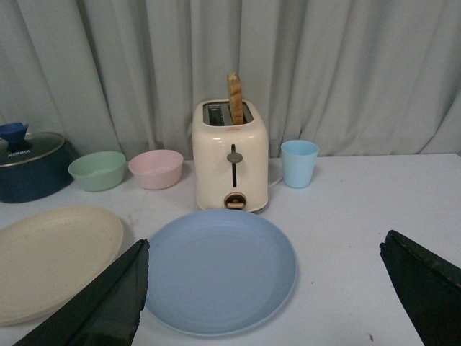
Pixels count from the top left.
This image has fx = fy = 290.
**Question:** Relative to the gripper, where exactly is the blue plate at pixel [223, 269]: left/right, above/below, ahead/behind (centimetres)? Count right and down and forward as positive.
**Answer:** [-1.9, 25.9, 21.9]

